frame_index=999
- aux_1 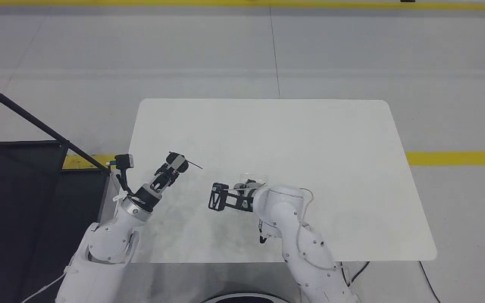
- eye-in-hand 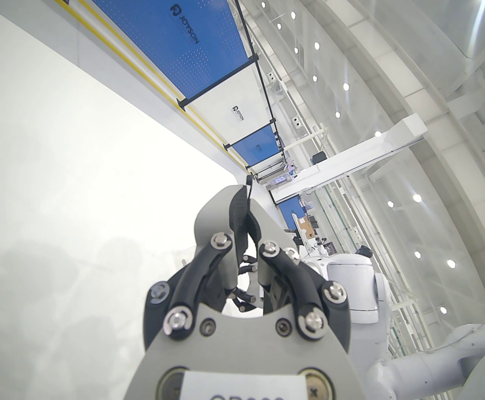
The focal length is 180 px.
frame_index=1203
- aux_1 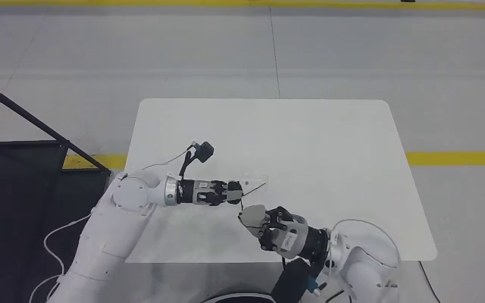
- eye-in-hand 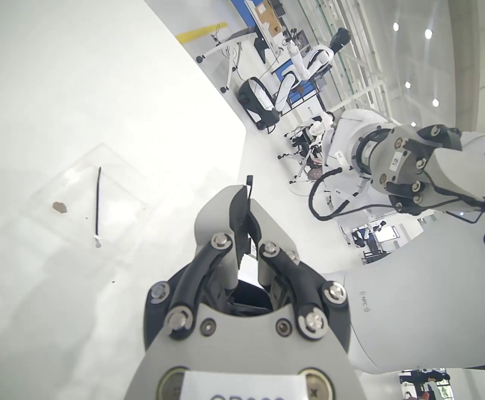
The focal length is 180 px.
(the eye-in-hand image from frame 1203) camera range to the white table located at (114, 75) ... 0.3 meters
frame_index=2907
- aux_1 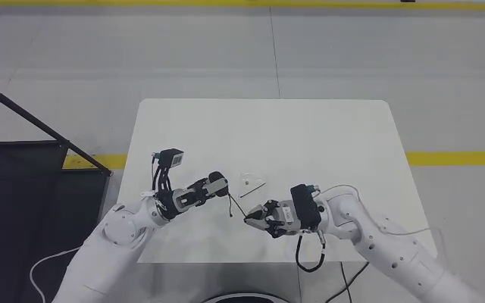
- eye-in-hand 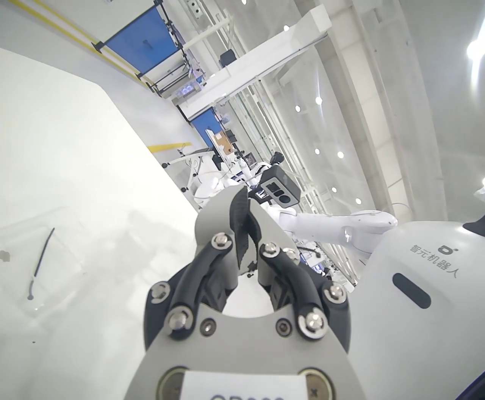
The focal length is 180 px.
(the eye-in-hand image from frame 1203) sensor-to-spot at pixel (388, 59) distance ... 4.5 meters
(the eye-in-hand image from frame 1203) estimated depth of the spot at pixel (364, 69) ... 4.9 meters
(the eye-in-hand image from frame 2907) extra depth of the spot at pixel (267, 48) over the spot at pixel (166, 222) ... 3.1 meters
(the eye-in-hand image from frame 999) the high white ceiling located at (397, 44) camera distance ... 3.3 meters
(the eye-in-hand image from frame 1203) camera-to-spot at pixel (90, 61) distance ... 0.3 meters
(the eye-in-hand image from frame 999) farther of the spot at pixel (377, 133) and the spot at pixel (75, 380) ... the spot at pixel (377, 133)
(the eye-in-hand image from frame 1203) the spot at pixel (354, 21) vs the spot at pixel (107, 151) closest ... the spot at pixel (107, 151)
